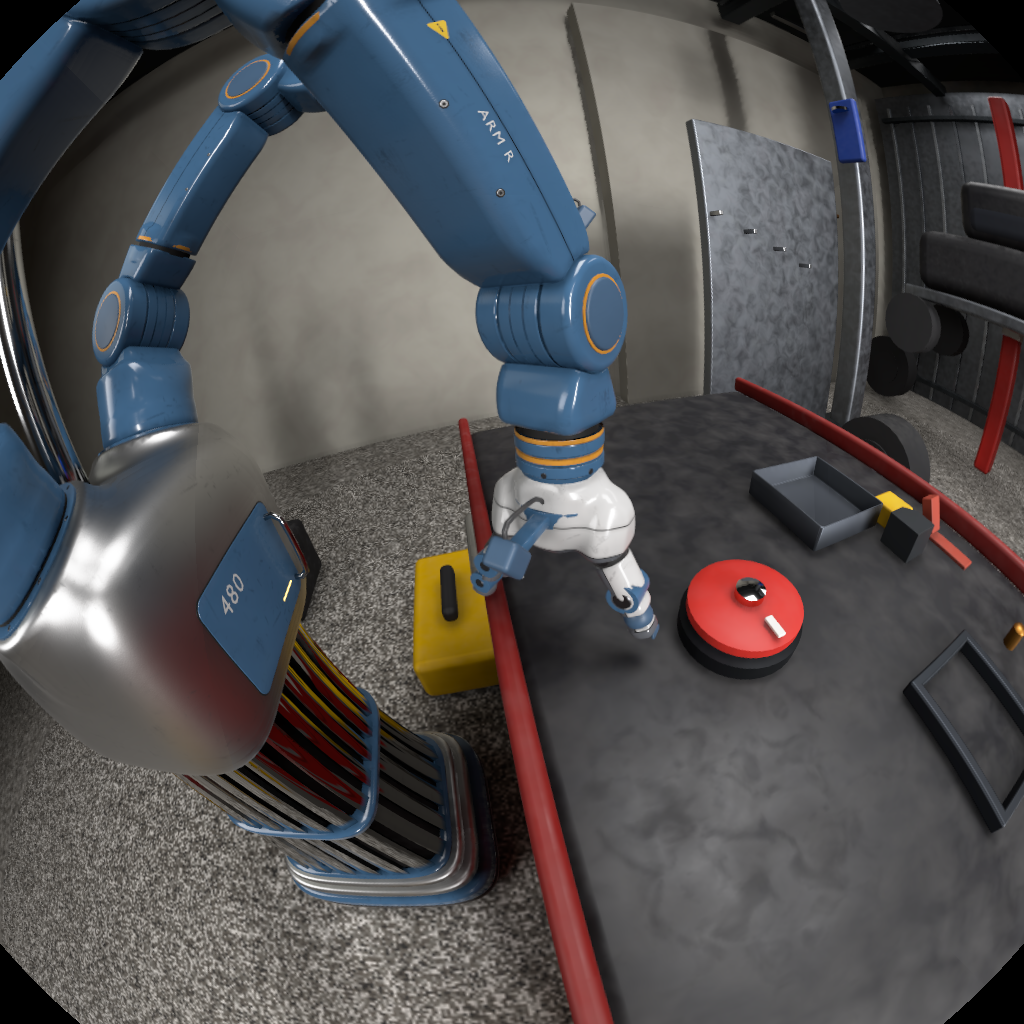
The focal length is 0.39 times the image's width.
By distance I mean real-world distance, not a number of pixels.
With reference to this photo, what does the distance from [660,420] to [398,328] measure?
2654 millimetres

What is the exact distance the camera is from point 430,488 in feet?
7.867

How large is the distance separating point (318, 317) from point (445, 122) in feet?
10.473

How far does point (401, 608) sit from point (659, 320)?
2793 mm

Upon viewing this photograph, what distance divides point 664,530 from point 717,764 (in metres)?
0.281

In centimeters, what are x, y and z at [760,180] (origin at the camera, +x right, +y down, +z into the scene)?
(106.7, -142.4, 107.8)

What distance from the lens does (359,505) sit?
235.7cm

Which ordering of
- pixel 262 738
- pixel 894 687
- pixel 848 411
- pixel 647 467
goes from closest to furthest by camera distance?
pixel 894 687 < pixel 262 738 < pixel 647 467 < pixel 848 411

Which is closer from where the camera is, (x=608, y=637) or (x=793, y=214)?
(x=608, y=637)

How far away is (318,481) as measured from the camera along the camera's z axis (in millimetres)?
2774

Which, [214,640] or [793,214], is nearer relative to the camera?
[214,640]

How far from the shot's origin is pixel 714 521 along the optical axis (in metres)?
0.451

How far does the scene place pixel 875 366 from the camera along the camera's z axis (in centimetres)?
280.5

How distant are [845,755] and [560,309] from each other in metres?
0.362

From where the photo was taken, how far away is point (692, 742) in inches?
9.51

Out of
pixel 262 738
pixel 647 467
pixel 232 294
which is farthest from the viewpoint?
pixel 232 294

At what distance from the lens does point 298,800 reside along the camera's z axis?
0.382 meters

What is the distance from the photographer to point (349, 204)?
7.167 feet

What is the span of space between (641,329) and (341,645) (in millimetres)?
2937

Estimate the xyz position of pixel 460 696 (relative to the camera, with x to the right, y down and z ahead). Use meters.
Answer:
(-0.165, 0.593, 1.198)

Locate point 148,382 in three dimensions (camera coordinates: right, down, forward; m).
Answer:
(-0.405, -0.144, 0.304)

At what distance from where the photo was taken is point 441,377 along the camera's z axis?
304.8 centimetres
